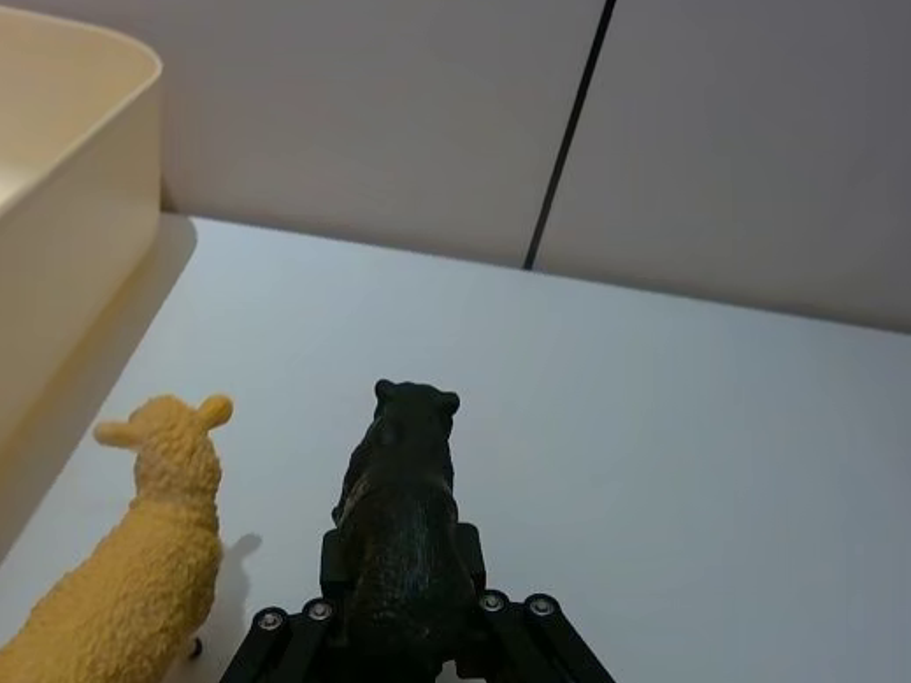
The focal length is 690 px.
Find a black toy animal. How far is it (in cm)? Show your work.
Pixel: (411, 603)
Opposite edges: (339, 538), (456, 528)
Size in pixels = sqrt((456 - 339)^2 + (538 - 528)^2) = 117 px
Physical size: about 2.6 cm
Distance = focal length * physical size / size in pixels = 690 * 2.6 / 117 = 15.3 cm
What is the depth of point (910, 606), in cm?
22.4
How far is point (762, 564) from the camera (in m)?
0.23
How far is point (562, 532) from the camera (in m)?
0.23
